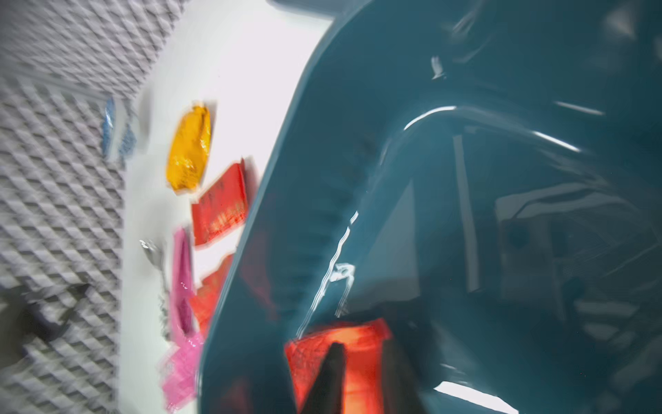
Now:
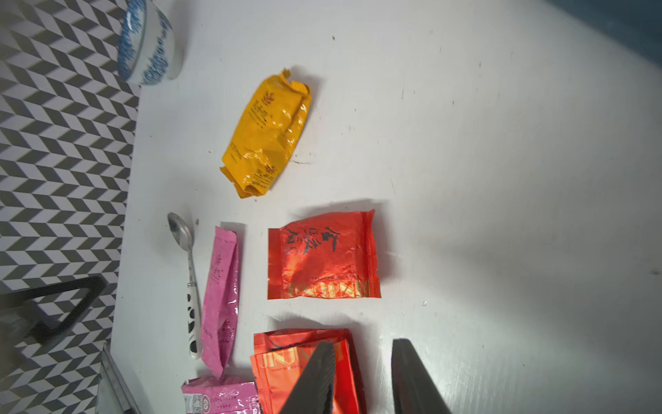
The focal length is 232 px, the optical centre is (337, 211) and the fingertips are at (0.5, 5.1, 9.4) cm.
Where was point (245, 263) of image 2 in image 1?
[192, 248]
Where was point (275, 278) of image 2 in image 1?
[198, 235]
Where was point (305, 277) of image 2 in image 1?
[211, 219]
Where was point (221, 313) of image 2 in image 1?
[179, 292]
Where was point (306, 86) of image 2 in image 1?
[204, 108]
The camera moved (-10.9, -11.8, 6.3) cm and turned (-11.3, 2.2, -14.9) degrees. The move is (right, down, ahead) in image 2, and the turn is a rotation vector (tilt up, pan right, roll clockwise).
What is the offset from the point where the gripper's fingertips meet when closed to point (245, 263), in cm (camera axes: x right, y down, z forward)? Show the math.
Match in image 1: (192, 248)
Lens distortion: small
With the camera's turn undone = (192, 248) rotated by (11.3, -2.2, 14.9) degrees = (180, 162)
Shift in y = 162 - 263 = -101 px
Pixels from centre = 162 - 211 = -49 px
Depth = (focal length * move down - pixels from centre * move ahead) / shift = (232 * (-11.8) - (-49) * 6.3) / (-101) = (-2737.6 - (-308.7)) / (-101) = -2428.9 / (-101) = 24.0 cm
Right of the camera: about -9.6 cm
Down from the camera: about 5.0 cm
Offset = (right, down, depth) - fingertips = (-9.6, 5.0, 24.0) - (0.5, 5.1, 9.4) = (-10.1, -0.1, 14.6) cm
Between the fingers? no
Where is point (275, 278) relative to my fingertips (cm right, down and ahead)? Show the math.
Match in image 1: (198, 235)
Lens distortion: small
With the camera's turn undone = (198, 235) rotated by (11.3, -2.2, 14.9) degrees = (188, 150)
Shift in y = 150 - 278 = -128 px
Pixels from centre = 150 - 211 = -61 px
Depth = (focal length * move down - pixels from centre * move ahead) / shift = (232 * (-11.8) - (-61) * 6.3) / (-128) = (-2737.6 - (-384.3)) / (-128) = -2353.3 / (-128) = 18.4 cm
Right of the camera: about -4.9 cm
Down from the camera: about 4.9 cm
Offset = (right, down, depth) - fingertips = (-4.9, 4.9, 18.4) - (0.5, 5.1, 9.4) = (-5.4, -0.2, 9.0) cm
Between the fingers? no
